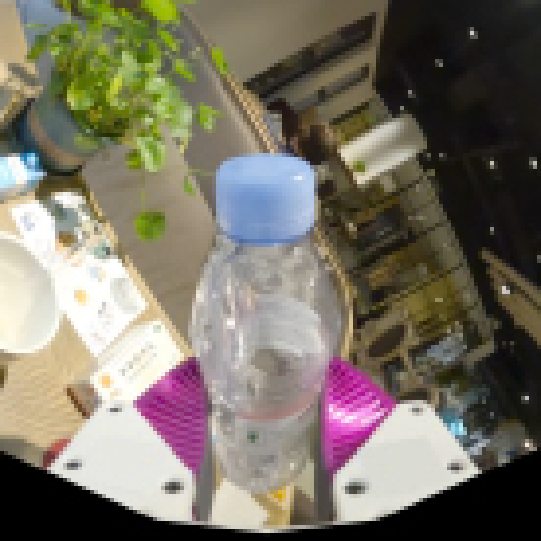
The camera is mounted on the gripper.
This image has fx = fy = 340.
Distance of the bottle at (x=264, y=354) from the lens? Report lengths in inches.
Approximately 3.9 inches.
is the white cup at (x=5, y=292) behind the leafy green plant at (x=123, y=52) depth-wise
No
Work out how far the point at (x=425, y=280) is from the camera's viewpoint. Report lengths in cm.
Its depth is about 610.6 centimetres.
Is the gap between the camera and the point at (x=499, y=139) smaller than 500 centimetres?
Yes
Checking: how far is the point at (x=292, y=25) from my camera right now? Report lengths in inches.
Maybe 89.7 inches.
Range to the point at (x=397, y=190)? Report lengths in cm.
Somewhere near 581.8 centimetres.
